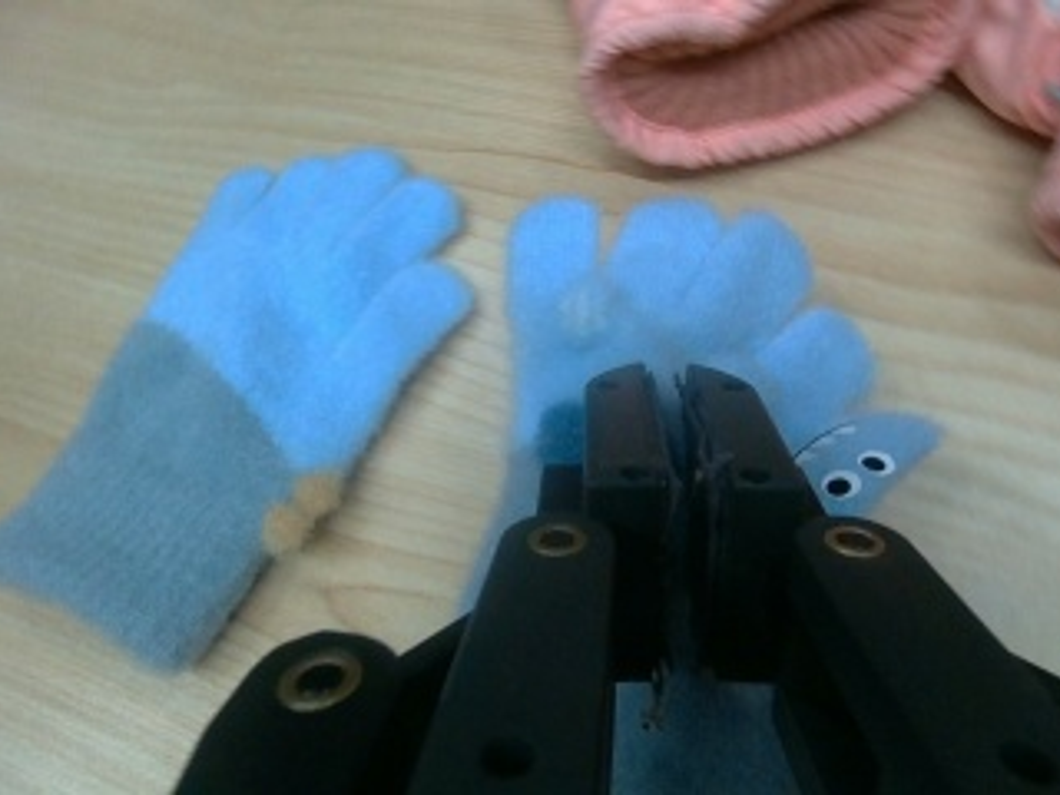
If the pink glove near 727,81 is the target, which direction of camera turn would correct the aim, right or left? right
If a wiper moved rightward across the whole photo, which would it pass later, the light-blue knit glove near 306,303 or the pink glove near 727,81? the pink glove
